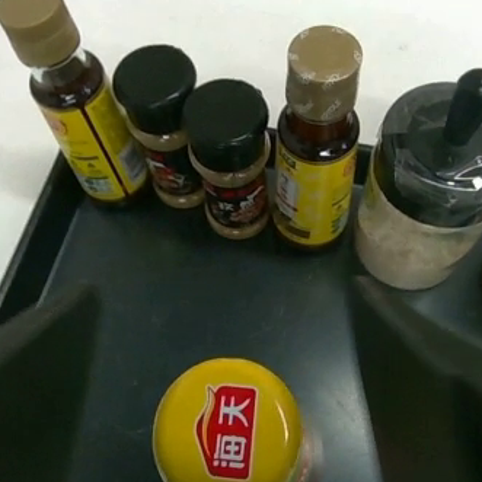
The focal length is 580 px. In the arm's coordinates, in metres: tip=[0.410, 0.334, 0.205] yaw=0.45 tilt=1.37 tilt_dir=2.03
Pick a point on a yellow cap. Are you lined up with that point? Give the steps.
Yellow cap: pixel (227, 437)
Spot straight below the gripper: (258, 414)
Error right in the image ≈ 0.002 m
Error up in the image ≈ -0.037 m
Image right, in the arm's axes = (cos(yaw), sin(yaw)) = (cos(0.45), sin(0.45)) = (0.900, 0.435)
Image up, in the arm's axes = (-sin(yaw), cos(yaw)) = (-0.435, 0.900)
Move = error right * image right + error up * image up = 0.002 * (0.900, 0.435) + (-0.037) * (-0.435, 0.900) = (0.018, -0.032) m
Goal = tip + move = (0.410, 0.334) + (0.018, -0.032) = (0.428, 0.302) m
Distance to move = sqrt(0.018^2 + (-0.032)^2) = 0.037 m
Lined up (within 0.02 m)? 0.037 >= 0.02, so no
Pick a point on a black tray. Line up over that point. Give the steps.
Black tray: pixel (137, 302)
Spot straight below the gripper: (258, 414)
Error right in the image ≈ -0.069 m
Error up in the image ≈ 0.066 m
Image right, in the arm's axes = (cos(yaw), sin(yaw)) = (cos(0.45), sin(0.45)) = (0.900, 0.435)
Image up, in the arm's axes = (-sin(yaw), cos(yaw)) = (-0.435, 0.900)
Move = error right * image right + error up * image up = -0.069 * (0.900, 0.435) + 0.066 * (-0.435, 0.900) = (-0.091, 0.029) m
Goal = tip + move = (0.410, 0.334) + (-0.091, 0.029) = (0.319, 0.363) m
Distance to move = sqrt((-0.091)^2 + 0.029^2) = 0.096 m
Lined up to begin with (within 0.02 m)? 0.096 >= 0.02, so no
